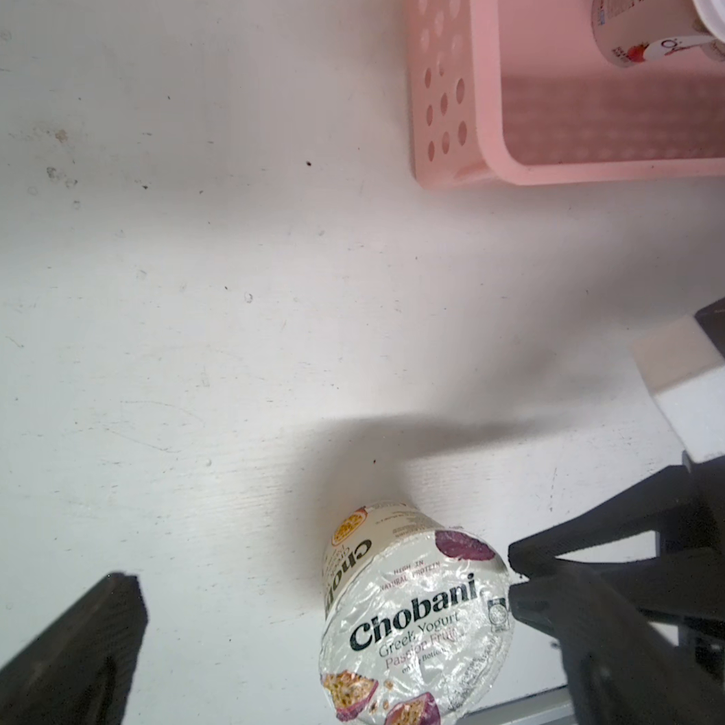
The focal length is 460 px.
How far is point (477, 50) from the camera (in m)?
0.153
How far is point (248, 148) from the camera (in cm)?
21.1
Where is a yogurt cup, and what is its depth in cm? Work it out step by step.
Location: (416, 583)
Opposite edges: (326, 620), (512, 627)
Size in the image = sqrt((512 - 326)^2 + (627 - 620)^2) = 186 px
True size: about 8.2 cm
Depth = focal length * true size / size in the image = 460 * 8.2 / 186 = 20.3 cm
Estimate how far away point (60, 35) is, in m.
0.185
